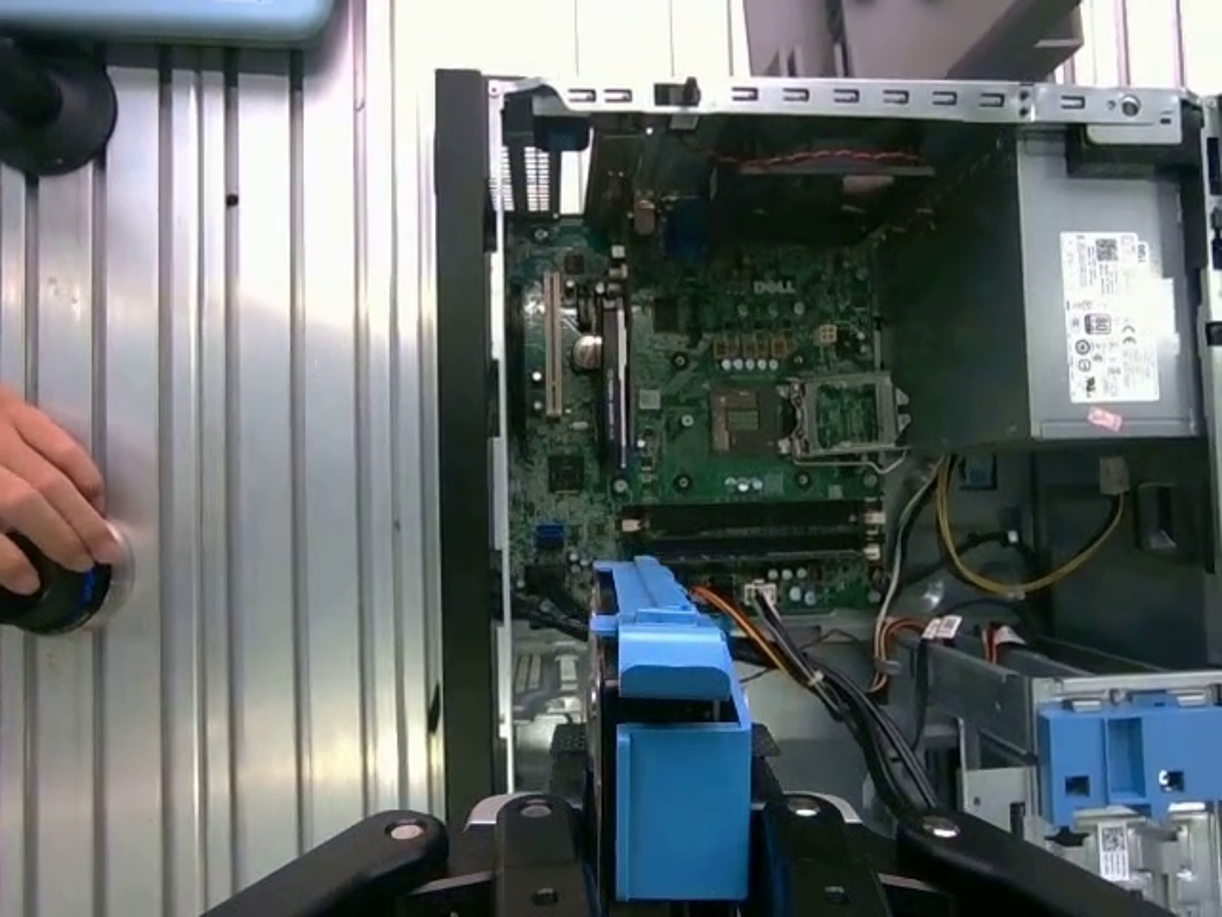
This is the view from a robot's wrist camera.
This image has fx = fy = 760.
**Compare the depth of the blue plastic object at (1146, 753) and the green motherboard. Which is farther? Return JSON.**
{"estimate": "green motherboard"}

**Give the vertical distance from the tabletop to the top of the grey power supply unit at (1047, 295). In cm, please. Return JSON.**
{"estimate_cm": 16.1}

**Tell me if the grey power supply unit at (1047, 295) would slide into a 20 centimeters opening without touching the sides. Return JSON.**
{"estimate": true}

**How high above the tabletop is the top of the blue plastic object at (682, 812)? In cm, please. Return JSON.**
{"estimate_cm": 36.8}

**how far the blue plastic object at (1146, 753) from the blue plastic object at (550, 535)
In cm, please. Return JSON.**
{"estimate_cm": 30.5}

